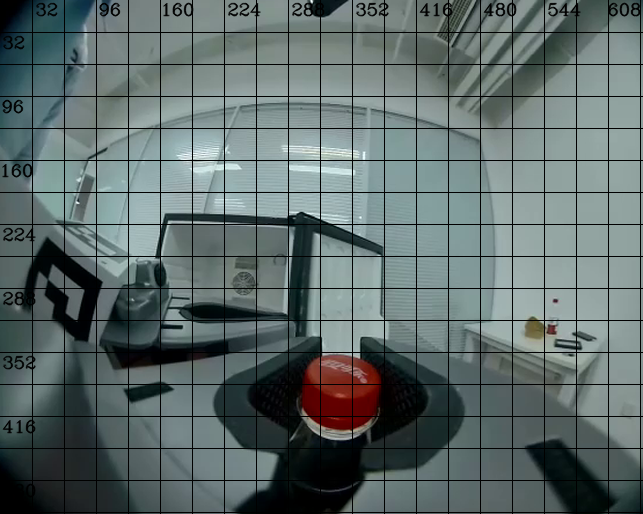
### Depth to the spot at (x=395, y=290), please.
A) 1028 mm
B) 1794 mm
A)

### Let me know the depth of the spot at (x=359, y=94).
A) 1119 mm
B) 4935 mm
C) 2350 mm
A)

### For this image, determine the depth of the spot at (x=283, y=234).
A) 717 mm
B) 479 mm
B)

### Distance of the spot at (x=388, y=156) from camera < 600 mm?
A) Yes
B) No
B)

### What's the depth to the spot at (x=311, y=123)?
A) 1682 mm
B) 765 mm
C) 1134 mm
C)

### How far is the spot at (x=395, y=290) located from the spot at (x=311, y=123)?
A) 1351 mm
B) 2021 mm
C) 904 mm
A)

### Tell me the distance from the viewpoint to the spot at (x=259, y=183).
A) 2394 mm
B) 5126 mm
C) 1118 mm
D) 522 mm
C)

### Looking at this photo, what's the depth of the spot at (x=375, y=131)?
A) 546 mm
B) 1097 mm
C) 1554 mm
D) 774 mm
B)

